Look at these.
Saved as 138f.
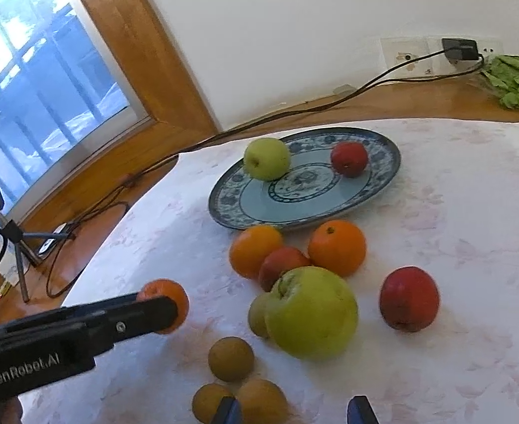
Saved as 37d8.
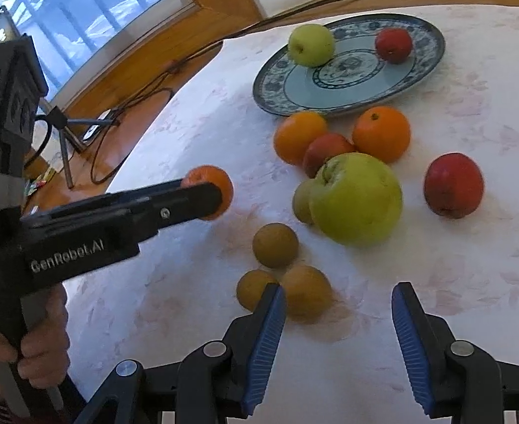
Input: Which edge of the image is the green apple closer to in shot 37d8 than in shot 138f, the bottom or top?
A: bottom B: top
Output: B: top
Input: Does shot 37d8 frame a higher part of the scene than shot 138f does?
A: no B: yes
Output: A: no
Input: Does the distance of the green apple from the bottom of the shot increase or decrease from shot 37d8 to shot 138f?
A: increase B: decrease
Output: B: decrease
